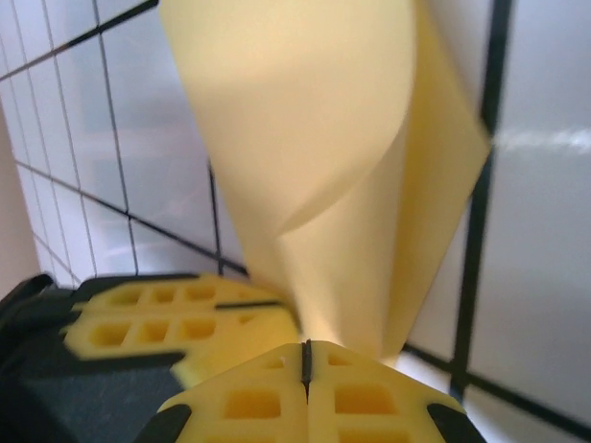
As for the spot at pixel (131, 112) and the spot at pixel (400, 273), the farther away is the spot at pixel (131, 112).
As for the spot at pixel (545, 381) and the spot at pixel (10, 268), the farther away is the spot at pixel (10, 268).
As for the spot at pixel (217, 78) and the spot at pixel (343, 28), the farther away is the spot at pixel (217, 78).
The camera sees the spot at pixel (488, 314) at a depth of 77 millimetres.
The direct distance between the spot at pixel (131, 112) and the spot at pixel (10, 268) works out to 515 millimetres.
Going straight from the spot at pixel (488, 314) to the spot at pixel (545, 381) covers 15 millimetres.
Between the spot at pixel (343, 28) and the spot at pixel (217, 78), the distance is 56 millimetres.
